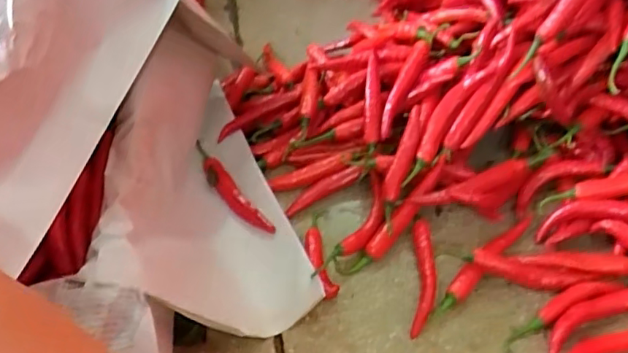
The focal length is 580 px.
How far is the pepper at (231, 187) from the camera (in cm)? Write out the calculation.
Edge pixels: (196, 141), (274, 233)
True span ≈ 14.5 cm
Apparent span = √((274 - 196)² + (233 - 141)²) = 121 px
Distance = focal length × true span / apparent span = 580 × 14.5 / 121 = 69.5 cm
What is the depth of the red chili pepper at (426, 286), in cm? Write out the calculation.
Edge pixels: (422, 217), (420, 334)
True span ≈ 12.2 cm
Apparent span = √((422 - 420)² + (334 - 217)²) = 117 px
Distance = focal length × true span / apparent span = 580 × 12.2 / 117 = 60.5 cm
